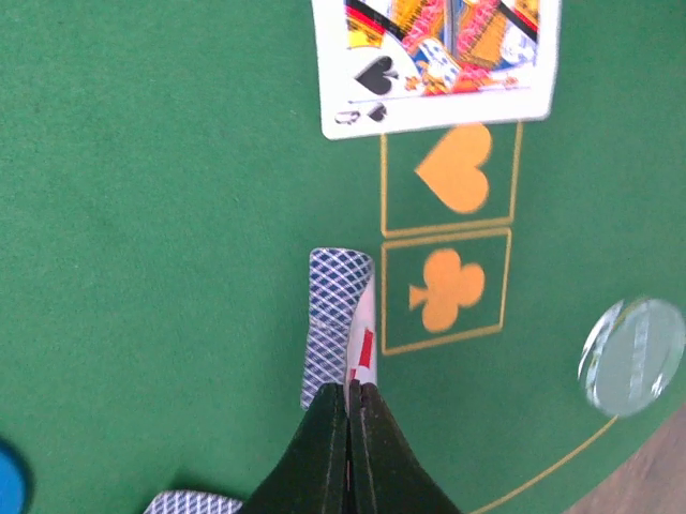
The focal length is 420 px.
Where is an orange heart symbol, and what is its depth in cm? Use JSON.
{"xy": [459, 167], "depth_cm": 14.7}
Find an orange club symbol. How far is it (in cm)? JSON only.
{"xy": [449, 288], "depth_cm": 16.0}
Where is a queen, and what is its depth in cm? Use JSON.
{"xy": [450, 53], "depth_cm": 13.0}
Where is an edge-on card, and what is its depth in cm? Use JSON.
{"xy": [331, 321], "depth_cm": 13.9}
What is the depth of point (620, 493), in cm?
24.6
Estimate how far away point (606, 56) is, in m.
0.157
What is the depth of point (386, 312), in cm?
15.3
